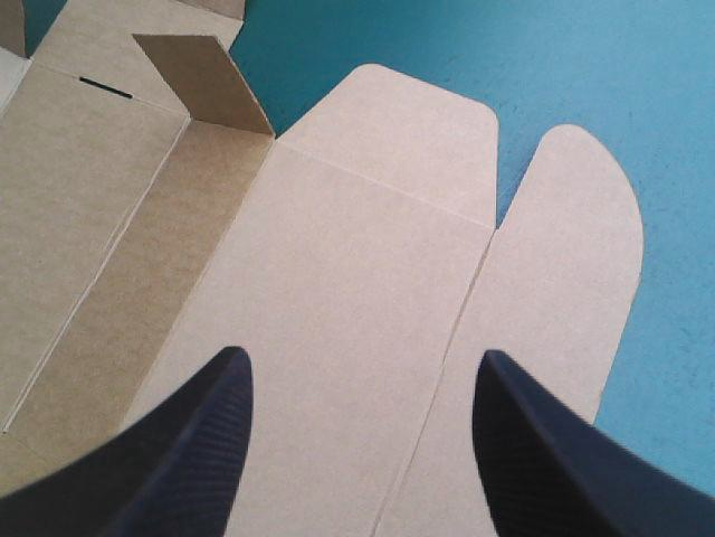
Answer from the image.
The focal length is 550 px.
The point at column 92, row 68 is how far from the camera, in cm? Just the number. 51.0
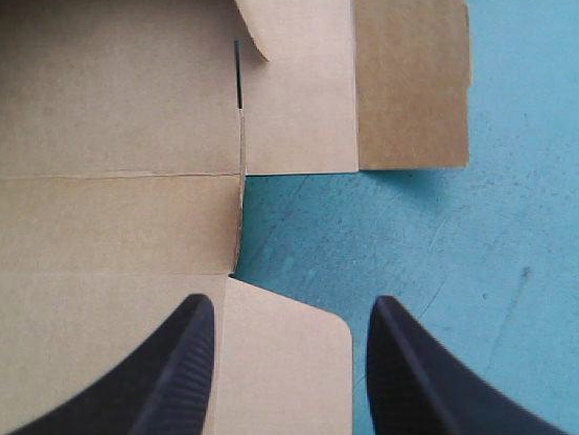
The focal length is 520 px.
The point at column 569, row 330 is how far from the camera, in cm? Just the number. 39.3
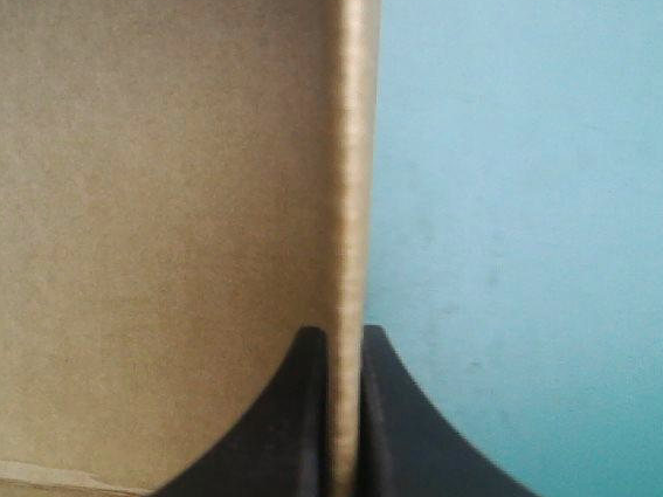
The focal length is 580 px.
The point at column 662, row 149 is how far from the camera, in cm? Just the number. 27.7
